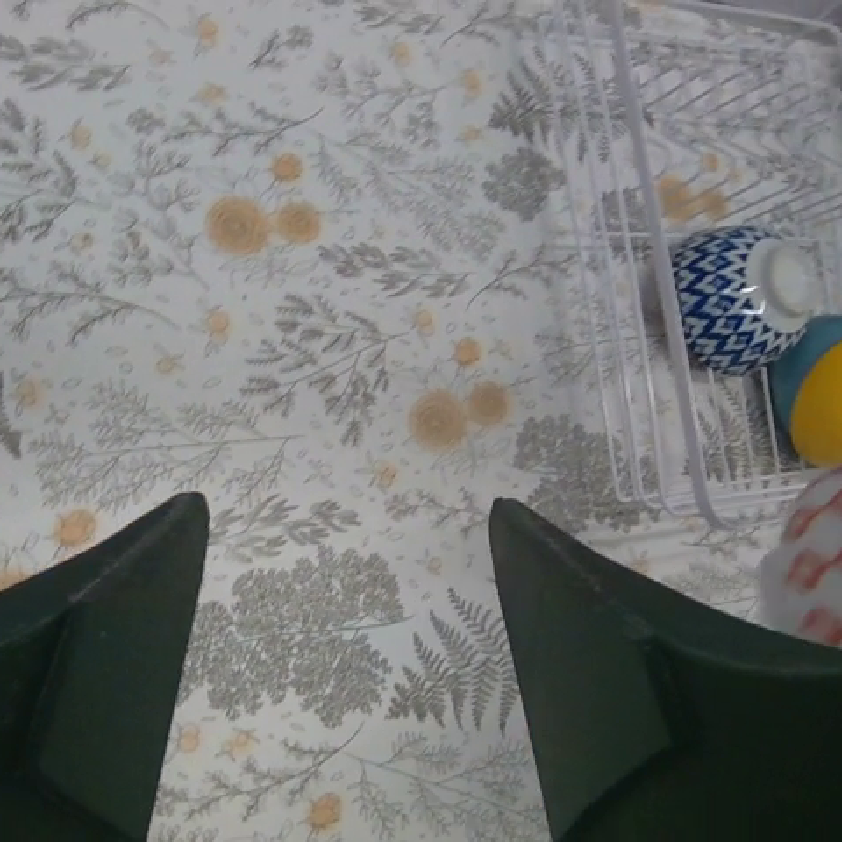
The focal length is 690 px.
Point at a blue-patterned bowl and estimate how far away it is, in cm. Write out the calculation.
Position in the image: (749, 290)
Edge pixels: (738, 227), (761, 365)
Size in the image = √((761 − 738)² + (365 − 227)²) = 140 px
Actual size ≈ 10.1 cm
Distance from the camera = focal length × actual size / size in the image = 690 × 10.1 / 140 = 49.8 cm
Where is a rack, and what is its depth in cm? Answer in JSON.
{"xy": [723, 113], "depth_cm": 58.7}
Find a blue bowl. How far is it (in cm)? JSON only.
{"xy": [825, 332], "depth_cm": 51.2}
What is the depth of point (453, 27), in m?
0.515
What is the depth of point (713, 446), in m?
0.530
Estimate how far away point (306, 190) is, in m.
0.459
